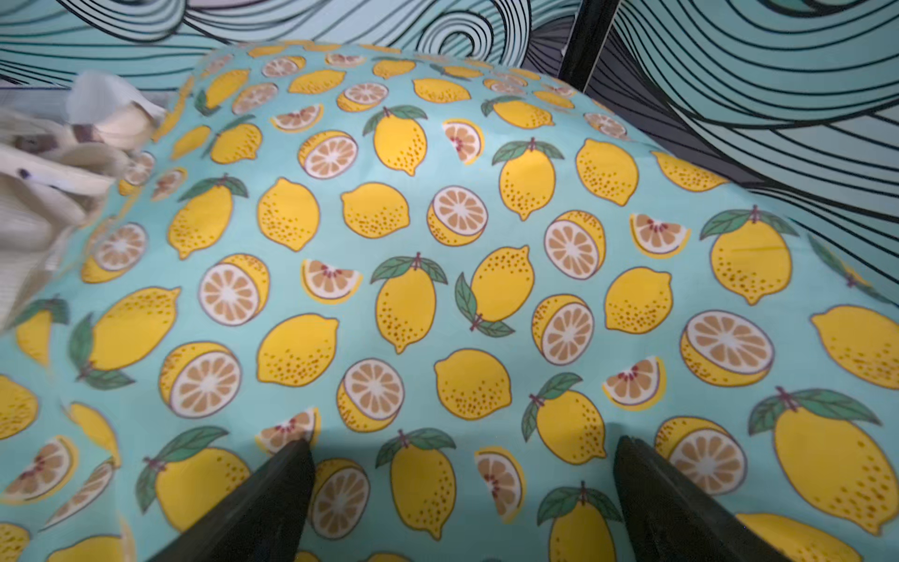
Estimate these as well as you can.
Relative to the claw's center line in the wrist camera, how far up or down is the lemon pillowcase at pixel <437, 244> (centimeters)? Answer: Up by 4.8 centimeters
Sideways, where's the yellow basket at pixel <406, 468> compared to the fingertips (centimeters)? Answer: Not visible
